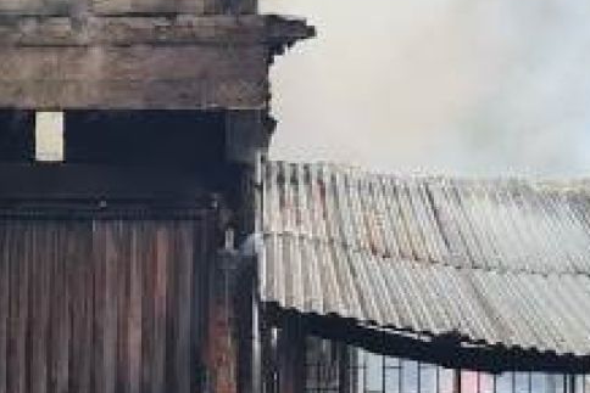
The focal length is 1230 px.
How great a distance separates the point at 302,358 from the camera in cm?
916

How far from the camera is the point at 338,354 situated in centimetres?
1041

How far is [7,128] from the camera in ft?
30.8

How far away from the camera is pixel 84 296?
920cm

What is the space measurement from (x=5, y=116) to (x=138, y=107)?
120 centimetres

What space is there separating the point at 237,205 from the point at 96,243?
111 cm

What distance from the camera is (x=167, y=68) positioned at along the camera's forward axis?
8.85 m

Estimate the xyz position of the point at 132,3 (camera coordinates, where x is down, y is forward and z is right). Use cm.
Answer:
(-142, 910, -120)

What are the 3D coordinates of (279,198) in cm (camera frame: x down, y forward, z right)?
(2, 937, -12)

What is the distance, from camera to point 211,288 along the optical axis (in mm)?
9272

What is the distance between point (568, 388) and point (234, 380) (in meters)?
3.07

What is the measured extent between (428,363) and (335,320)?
1720 millimetres

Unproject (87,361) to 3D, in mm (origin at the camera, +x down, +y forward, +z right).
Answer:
(1234, 9150, -1547)

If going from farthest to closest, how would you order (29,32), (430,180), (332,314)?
(430,180), (29,32), (332,314)

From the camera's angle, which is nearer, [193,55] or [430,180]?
[193,55]

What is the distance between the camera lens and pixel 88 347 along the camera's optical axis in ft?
30.1

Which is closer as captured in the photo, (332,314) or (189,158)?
(332,314)

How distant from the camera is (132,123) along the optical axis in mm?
9462

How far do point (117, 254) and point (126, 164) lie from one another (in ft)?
2.28

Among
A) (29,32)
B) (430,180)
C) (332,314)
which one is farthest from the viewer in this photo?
(430,180)

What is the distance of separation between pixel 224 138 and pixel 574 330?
303 centimetres

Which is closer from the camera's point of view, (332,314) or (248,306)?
(332,314)

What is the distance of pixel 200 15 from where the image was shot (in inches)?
355
